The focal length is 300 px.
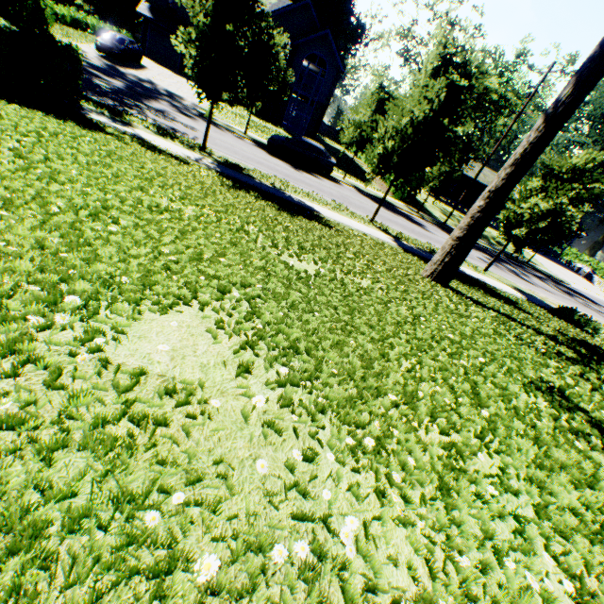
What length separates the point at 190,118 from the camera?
1827cm

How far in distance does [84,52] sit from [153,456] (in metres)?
31.8

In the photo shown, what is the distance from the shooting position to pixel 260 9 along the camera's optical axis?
34.7 feet

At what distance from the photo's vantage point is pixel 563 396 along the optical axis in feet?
15.0

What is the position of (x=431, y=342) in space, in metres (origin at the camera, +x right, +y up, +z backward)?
(1.93, -0.60, -4.48)

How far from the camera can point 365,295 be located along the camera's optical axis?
5.10 m

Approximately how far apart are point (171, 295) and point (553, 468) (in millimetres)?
3830

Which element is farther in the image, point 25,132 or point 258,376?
point 25,132

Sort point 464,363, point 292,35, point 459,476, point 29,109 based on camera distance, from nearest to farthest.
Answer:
point 459,476 < point 464,363 < point 29,109 < point 292,35

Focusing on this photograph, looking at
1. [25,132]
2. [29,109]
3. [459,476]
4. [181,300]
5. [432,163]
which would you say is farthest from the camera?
[432,163]

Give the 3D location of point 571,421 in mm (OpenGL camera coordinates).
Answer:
(3600, -1595, -4035)

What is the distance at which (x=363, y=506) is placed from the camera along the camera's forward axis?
68.1 inches

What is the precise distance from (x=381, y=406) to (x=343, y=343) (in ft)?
2.66

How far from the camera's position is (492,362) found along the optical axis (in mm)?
4562

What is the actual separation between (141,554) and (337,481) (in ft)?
3.57

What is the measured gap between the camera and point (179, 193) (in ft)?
20.2

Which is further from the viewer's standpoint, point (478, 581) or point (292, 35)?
point (292, 35)

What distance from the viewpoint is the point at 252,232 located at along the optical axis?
19.0 feet

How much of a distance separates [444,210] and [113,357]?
124ft

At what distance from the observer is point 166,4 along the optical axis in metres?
30.4

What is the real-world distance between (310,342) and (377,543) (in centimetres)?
168

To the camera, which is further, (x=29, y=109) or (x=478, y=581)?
(x=29, y=109)

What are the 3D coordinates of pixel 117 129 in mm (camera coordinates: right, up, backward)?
(-6095, 5690, -9977)
